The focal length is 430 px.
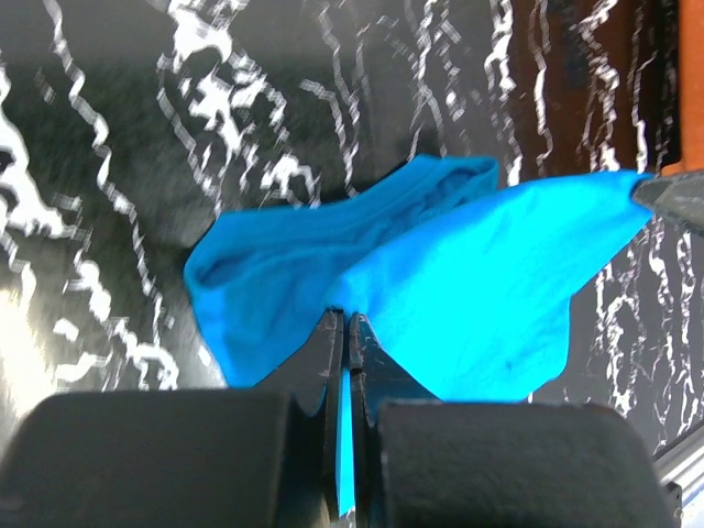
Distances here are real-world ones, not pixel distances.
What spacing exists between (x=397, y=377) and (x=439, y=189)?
22.6 cm

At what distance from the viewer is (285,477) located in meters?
0.038

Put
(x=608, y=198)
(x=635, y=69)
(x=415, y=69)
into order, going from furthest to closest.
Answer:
(x=635, y=69), (x=415, y=69), (x=608, y=198)

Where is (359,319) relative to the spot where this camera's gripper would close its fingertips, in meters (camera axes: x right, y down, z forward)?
(0.004, -0.004, -0.019)

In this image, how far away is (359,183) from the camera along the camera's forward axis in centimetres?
27.8

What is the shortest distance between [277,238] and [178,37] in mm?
116

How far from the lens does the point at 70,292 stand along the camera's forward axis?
211mm

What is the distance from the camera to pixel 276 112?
9.74 inches

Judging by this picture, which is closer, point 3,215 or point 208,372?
point 3,215

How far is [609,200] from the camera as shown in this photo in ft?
0.793

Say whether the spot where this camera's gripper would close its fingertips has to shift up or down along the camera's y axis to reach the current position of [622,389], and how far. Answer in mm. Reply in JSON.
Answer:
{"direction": "down", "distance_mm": 112}

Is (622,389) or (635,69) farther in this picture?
(622,389)

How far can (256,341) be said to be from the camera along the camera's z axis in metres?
0.247

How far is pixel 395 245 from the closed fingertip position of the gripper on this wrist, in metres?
0.050

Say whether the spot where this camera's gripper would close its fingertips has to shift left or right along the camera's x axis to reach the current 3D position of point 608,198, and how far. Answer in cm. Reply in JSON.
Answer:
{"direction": "right", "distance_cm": 14.7}

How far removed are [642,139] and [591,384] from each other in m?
0.249

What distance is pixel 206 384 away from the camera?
0.814 ft

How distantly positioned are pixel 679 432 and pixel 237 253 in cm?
59.3

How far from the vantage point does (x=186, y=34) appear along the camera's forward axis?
220 millimetres

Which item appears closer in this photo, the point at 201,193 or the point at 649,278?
the point at 201,193

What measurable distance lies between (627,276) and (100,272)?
0.462 metres

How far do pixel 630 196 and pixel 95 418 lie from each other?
0.281 metres

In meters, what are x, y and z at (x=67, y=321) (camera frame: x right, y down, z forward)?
(-0.142, 0.027, 0.211)

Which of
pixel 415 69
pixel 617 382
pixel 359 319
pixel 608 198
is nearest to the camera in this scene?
pixel 359 319

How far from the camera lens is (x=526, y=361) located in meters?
0.318

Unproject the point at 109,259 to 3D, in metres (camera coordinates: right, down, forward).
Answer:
(-0.124, -0.005, 0.217)

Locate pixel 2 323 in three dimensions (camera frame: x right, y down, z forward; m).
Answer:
(-0.165, 0.026, 0.199)
